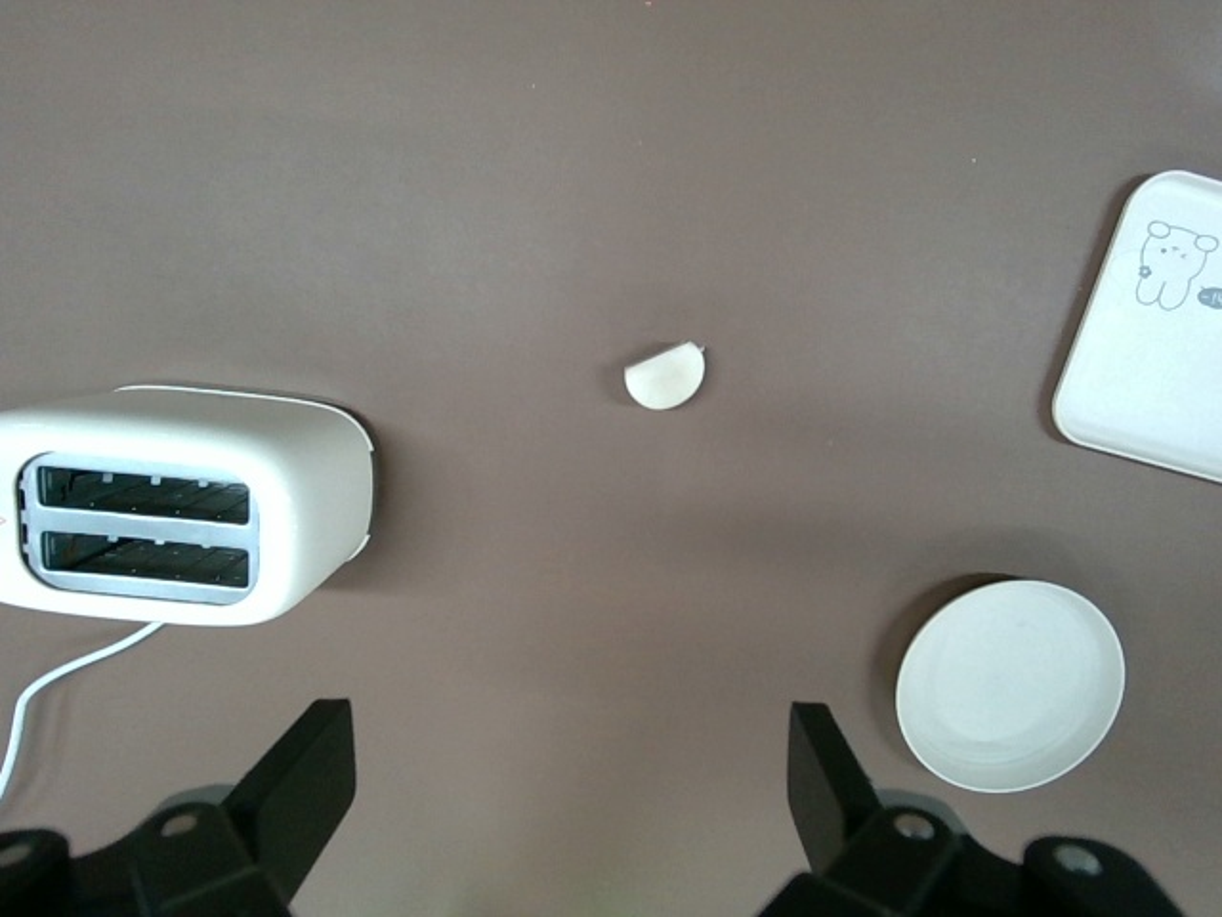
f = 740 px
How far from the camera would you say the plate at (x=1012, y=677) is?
65.6 centimetres
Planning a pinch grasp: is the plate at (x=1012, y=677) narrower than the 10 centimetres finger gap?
no
